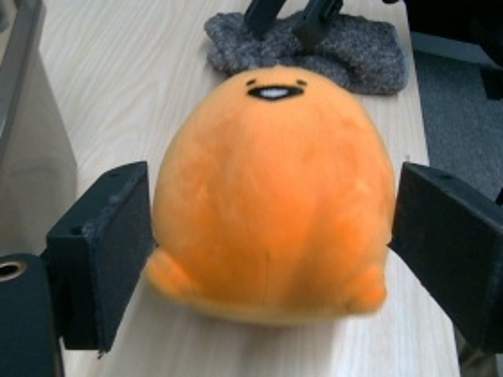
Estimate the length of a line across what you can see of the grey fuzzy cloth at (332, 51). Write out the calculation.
Physical size ≈ 17.8 cm
Edge pixels: (208, 33), (407, 62)
Apparent size = √((407 - 208)² + (62 - 33)²) = 201 px
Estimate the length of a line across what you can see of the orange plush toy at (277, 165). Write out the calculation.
Physical size ≈ 12.4 cm
Edge pixels: (261, 321), (287, 69)
Apparent size = √((287 - 261)² + (321 - 69)²) = 253 px
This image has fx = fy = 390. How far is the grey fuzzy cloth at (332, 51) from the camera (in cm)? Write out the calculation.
Depth = focal length × physical size / apparent size = 390 × 17.8 / 201 = 34.5 cm
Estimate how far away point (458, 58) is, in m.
1.390
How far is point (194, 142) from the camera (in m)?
0.196
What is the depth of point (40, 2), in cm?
20.2
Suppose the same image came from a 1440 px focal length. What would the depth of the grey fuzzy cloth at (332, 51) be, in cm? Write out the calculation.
Depth = focal length × physical size / apparent size = 1440 × 17.8 / 201 = 127.5 cm
